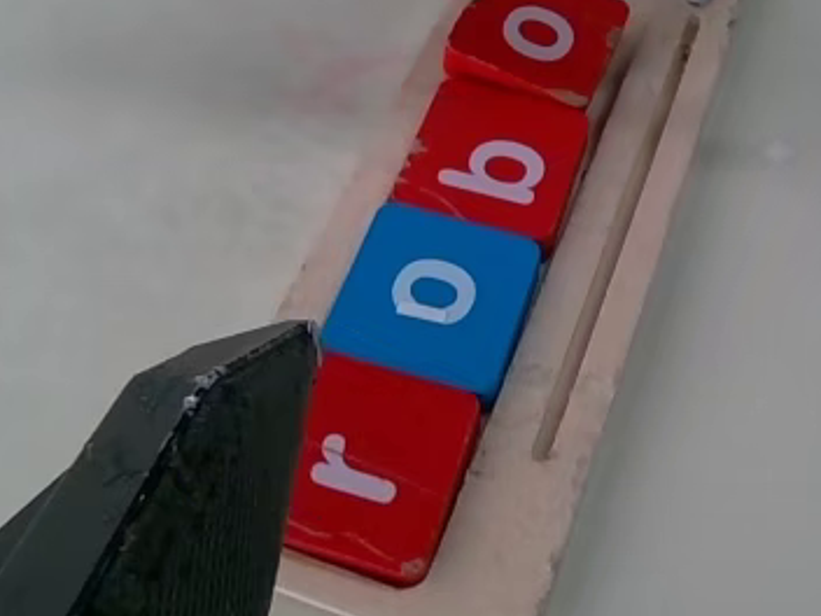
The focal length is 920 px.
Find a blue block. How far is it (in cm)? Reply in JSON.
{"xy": [439, 288], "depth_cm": 15.8}
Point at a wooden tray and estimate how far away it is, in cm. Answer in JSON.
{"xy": [474, 610], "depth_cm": 14.0}
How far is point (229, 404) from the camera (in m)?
0.078
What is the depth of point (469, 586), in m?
0.142
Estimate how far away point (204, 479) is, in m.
0.072
